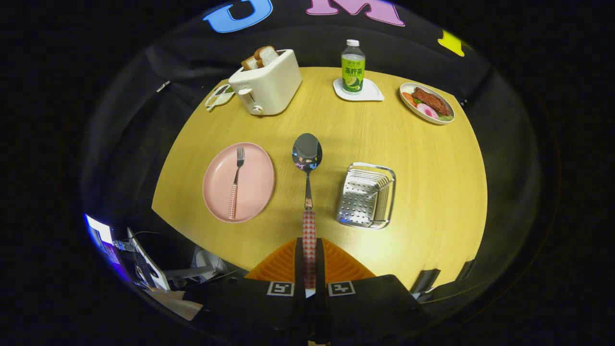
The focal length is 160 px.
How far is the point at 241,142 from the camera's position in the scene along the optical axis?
39.5cm

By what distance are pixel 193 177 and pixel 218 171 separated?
11.9 centimetres

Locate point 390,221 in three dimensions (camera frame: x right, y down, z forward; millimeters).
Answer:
(155, 94, 274)

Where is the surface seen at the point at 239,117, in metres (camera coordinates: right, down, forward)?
(-0.236, -0.232, 0.436)

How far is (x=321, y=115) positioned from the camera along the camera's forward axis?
0.384 meters

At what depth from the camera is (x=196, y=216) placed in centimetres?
33.6

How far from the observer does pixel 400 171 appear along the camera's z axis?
0.991 ft

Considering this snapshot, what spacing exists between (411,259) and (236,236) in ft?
1.256

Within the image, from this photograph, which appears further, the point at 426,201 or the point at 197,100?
the point at 197,100

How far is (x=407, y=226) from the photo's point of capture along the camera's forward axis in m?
0.263

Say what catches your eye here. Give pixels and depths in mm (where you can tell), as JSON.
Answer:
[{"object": "fork", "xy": [234, 187], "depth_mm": 340}, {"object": "wire cutlery holder", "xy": [367, 196]}, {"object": "round wooden table", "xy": [432, 192], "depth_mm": 274}, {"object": "pink plate", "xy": [257, 190], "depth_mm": 330}, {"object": "small dish", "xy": [218, 96], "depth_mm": 504}, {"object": "food plate", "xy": [427, 103], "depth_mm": 322}]

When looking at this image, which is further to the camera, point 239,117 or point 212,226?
point 239,117

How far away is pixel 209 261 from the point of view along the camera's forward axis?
1023 mm

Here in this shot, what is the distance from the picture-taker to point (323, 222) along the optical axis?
0.963 feet

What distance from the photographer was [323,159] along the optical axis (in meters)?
0.339

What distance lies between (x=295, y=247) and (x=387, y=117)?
401mm

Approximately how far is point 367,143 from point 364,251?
0.865ft

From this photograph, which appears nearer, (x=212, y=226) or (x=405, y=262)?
(x=405, y=262)
